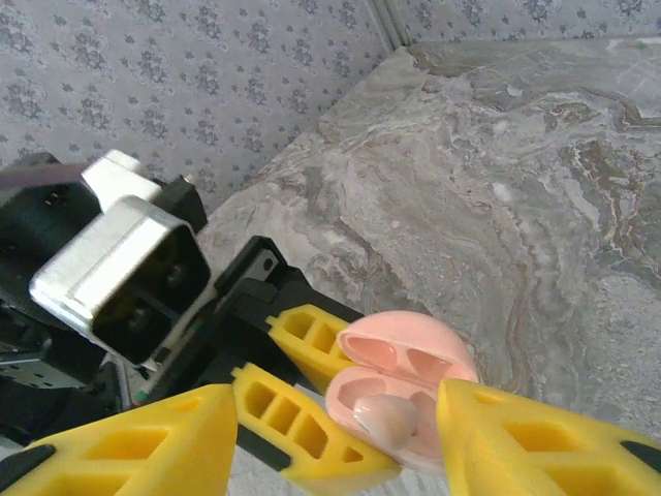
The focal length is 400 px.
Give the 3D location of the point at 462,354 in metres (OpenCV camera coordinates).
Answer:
(0.038, 0.031, 0.117)

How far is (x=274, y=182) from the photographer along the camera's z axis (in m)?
0.670

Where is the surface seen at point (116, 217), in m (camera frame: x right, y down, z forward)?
(-0.066, -0.009, 0.122)

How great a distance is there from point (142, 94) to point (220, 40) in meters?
0.157

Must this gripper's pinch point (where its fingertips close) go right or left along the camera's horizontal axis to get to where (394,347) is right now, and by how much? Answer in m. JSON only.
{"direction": "right", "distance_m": 0.019}

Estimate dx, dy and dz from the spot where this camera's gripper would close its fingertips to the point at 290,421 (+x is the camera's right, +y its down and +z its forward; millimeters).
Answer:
(-15, 25, 48)

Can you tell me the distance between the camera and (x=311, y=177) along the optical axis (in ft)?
2.026

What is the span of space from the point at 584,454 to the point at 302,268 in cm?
42.9

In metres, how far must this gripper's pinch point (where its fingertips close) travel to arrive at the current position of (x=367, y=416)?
0.033

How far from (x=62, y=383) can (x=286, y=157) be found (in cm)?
52.5

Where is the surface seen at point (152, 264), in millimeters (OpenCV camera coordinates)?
(-53, 5, 119)

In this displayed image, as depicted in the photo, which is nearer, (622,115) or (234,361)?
(234,361)

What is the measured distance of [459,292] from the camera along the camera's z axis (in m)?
0.351

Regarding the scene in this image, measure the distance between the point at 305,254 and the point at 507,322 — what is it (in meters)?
0.257

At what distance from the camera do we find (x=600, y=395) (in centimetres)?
25.1

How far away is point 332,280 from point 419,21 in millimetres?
568

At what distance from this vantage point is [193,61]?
0.657 metres

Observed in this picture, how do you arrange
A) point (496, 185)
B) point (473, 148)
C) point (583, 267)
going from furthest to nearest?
point (473, 148) → point (496, 185) → point (583, 267)

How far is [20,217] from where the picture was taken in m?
0.170

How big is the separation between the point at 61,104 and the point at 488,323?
2.131 feet

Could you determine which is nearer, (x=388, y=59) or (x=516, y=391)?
(x=516, y=391)

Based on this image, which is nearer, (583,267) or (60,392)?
(583,267)

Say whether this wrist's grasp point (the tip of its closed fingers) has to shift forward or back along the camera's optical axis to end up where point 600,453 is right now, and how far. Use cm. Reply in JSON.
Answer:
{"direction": "back", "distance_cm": 3.3}

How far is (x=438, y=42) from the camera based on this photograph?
71.1cm

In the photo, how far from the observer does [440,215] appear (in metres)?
0.425

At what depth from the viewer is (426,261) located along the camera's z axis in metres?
0.393

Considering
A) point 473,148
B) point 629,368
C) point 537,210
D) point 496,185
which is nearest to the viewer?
point 629,368
